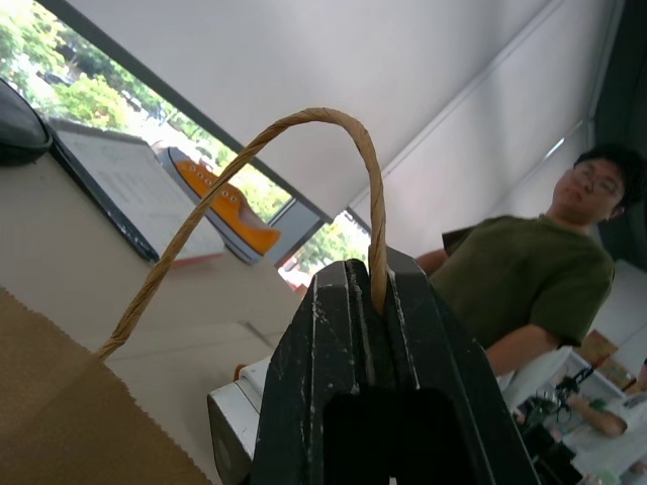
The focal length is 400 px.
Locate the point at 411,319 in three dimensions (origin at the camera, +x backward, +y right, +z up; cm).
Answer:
(-6.5, 1.4, -1.2)

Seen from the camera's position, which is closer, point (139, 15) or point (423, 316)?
point (423, 316)

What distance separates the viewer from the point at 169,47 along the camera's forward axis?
0.818 m

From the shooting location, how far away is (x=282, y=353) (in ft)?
0.213

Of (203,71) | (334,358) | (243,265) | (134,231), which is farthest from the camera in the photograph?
(203,71)

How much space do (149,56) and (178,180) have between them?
0.994 feet

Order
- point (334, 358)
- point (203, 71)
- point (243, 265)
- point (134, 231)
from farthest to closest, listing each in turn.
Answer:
point (203, 71), point (243, 265), point (134, 231), point (334, 358)

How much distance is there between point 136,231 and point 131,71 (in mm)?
513

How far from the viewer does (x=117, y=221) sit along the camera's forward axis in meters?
0.452

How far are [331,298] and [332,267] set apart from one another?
1.3cm

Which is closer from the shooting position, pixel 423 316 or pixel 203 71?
pixel 423 316

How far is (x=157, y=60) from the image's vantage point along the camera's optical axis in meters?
0.817

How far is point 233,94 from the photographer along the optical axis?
0.999 metres

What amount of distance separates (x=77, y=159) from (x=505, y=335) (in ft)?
3.213

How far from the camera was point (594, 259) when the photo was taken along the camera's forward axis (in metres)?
0.958

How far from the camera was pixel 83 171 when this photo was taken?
18.40 inches

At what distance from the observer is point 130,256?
0.433 meters

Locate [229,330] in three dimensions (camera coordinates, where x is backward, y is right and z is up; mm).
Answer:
(-470, -110, -102)

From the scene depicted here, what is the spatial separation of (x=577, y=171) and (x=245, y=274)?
92.8 cm

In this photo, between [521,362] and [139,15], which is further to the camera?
[521,362]

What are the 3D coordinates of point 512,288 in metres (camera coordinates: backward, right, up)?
(-1.010, 0.475, -0.113)

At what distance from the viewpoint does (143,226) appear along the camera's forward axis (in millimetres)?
460
